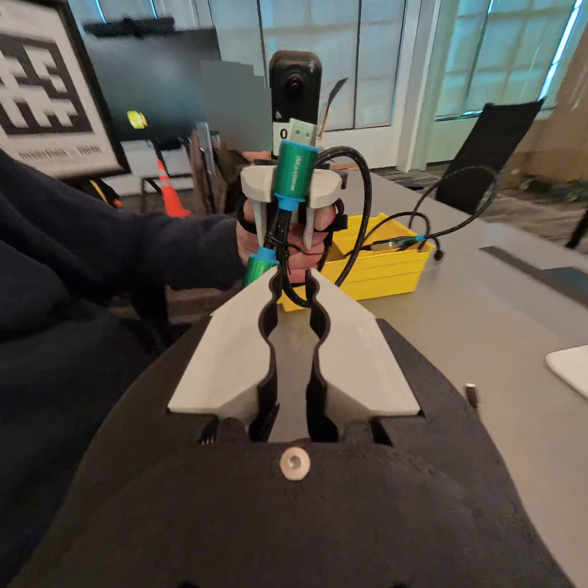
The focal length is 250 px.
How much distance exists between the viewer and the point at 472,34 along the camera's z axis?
12.410ft

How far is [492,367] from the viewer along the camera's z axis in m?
0.34

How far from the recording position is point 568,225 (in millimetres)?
2289

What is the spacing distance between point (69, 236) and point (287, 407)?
0.34 metres

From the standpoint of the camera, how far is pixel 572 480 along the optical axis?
0.24 meters

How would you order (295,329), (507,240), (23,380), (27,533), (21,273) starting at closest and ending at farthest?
(27,533) < (23,380) < (21,273) < (295,329) < (507,240)

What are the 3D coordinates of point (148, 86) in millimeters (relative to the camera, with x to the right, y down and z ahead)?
(-1650, -2360, 2802)

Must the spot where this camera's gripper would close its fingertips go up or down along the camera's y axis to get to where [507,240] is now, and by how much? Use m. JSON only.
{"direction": "up", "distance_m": 0.129}

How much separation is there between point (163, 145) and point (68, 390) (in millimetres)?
3816

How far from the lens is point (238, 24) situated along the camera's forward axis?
11.980 feet

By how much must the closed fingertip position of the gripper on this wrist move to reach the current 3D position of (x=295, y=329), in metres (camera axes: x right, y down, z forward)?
(0.001, 0.078, 0.284)

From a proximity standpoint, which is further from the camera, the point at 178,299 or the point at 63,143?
the point at 178,299

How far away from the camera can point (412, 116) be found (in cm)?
428.0

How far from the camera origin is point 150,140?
3070mm

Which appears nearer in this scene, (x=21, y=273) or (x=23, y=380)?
(x=23, y=380)

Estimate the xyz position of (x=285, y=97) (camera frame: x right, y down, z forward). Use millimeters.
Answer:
(-8, -175, 220)

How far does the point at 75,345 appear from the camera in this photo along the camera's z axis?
0.769 ft

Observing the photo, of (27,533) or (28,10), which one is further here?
(28,10)

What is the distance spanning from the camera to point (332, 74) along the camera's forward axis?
13.482 ft

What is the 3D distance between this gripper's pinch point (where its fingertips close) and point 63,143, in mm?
681

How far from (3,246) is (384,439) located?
1.084 feet

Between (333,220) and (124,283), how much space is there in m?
0.35

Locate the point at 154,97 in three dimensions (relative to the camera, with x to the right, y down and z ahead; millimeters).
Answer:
(-1611, -2277, 2854)

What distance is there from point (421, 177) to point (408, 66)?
6.021 ft

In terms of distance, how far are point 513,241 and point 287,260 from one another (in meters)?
0.78

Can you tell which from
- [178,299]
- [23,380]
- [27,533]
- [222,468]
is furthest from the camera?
[178,299]

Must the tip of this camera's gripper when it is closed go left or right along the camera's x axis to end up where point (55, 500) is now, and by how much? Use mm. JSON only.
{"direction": "left", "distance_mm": 169}
